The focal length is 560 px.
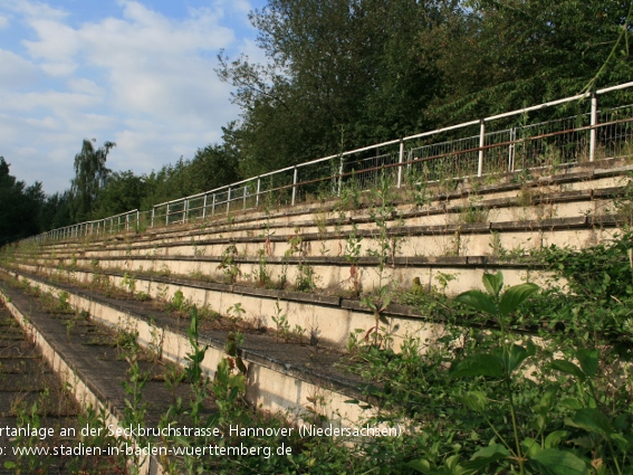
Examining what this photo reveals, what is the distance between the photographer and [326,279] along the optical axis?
4676 millimetres

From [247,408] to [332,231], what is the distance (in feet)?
8.11

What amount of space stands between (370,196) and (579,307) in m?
3.59

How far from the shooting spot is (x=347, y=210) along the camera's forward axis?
20.2 ft

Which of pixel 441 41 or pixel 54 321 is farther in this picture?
pixel 441 41

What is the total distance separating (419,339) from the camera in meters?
2.99

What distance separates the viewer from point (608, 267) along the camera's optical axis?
2.88 meters

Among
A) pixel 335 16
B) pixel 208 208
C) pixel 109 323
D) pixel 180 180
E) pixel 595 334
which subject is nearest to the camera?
pixel 595 334

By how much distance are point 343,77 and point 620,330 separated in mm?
20765

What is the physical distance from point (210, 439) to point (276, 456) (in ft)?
1.06

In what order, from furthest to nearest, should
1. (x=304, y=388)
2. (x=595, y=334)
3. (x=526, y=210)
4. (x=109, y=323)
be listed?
(x=109, y=323)
(x=526, y=210)
(x=304, y=388)
(x=595, y=334)

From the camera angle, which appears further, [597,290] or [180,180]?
[180,180]

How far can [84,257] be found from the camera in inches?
657

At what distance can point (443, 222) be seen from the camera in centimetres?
480

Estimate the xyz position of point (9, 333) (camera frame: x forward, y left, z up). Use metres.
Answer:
(7.48, 4.11, -1.29)

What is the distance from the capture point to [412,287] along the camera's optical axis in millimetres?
3680

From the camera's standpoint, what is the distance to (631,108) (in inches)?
333

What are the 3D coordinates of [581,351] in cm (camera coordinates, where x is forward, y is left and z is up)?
(146, -69, -30)

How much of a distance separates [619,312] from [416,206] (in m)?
2.86

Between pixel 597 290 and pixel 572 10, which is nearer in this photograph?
pixel 597 290

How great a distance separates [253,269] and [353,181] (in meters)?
1.79

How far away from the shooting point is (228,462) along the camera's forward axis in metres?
2.34

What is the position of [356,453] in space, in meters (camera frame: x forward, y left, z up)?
(2.26, -0.16, -0.87)
